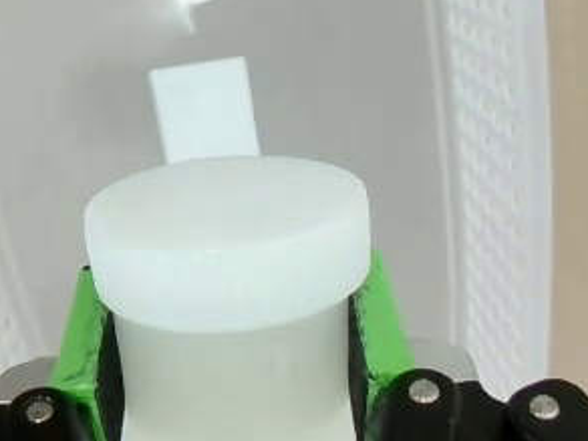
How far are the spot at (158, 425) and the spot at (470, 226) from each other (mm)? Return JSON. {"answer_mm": 186}
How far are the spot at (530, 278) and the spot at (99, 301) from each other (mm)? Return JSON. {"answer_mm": 145}
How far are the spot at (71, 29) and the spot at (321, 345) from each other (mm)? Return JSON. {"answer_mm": 175}
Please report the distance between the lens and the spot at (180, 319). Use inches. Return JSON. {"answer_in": 4.7}
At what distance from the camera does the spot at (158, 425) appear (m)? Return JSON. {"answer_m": 0.131}
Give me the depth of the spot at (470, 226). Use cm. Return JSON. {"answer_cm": 28.7}
